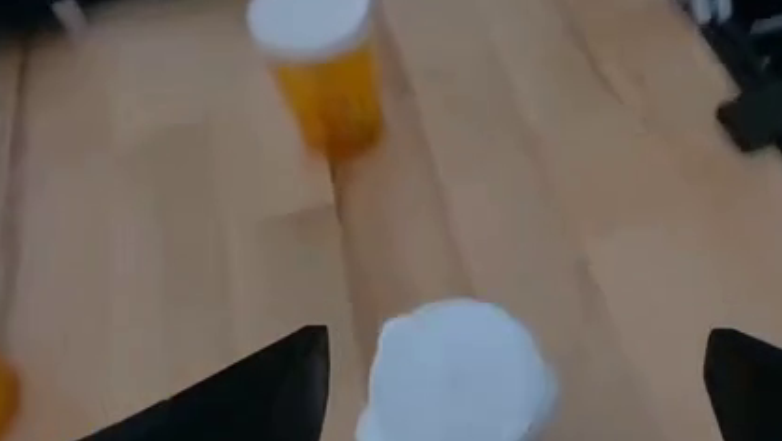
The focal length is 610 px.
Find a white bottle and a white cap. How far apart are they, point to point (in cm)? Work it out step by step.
White bottle: pixel (461, 382), depth ≈ 13.1 cm
White cap: pixel (312, 0), depth ≈ 22.0 cm
Offset across the image ≈ 13.3 cm
Depth offset = 22.0 - 13.1 = 8.9 cm
Distance = √(offset across the image² + depth offset²) = √(13.3² + 8.9²) = 16.0 cm
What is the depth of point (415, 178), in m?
0.26
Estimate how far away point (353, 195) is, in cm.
25.8
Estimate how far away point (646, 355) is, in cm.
22.1
